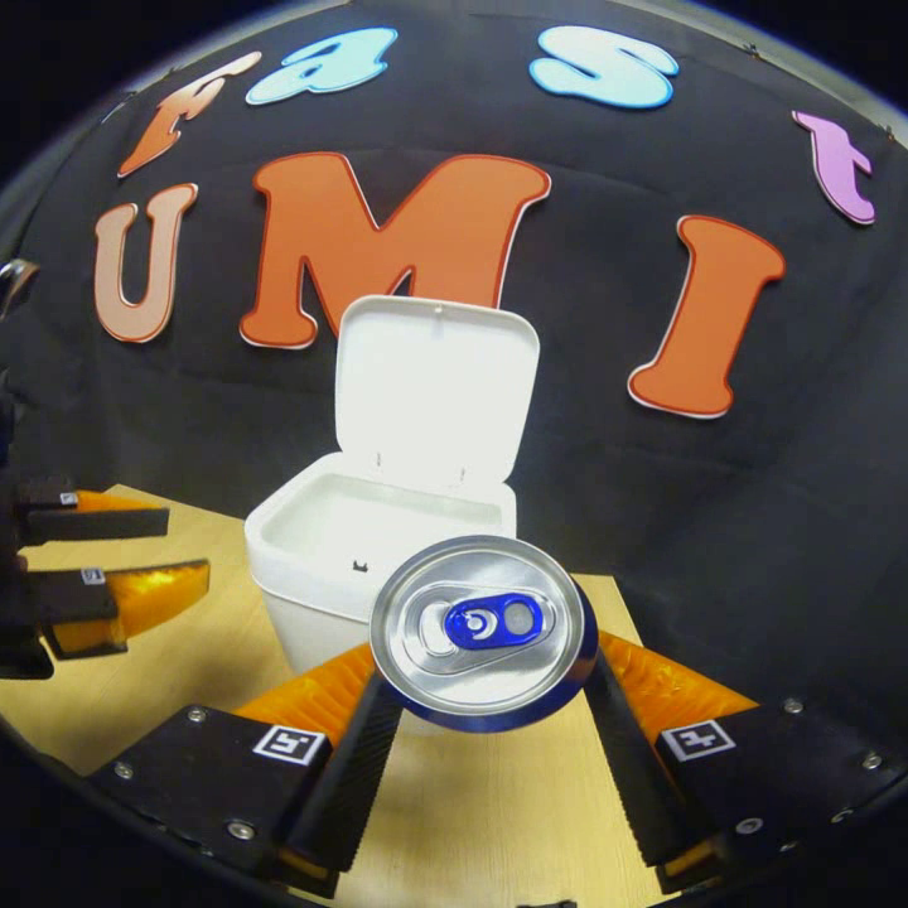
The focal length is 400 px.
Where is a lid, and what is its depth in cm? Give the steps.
Pixel: (436, 357)
Edges: (335, 377), (528, 402)
Apparent size = sqrt((528 - 335)^2 + (402 - 377)^2) = 195 px
Physical size ≈ 19.7 cm
Depth = focal length * physical size / apparent size = 400 * 19.7 / 195 = 40.4 cm
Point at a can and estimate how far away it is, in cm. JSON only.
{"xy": [481, 628], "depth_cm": 10.2}
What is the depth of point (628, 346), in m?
0.449
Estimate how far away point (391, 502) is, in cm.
43.7
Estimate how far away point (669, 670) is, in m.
0.097
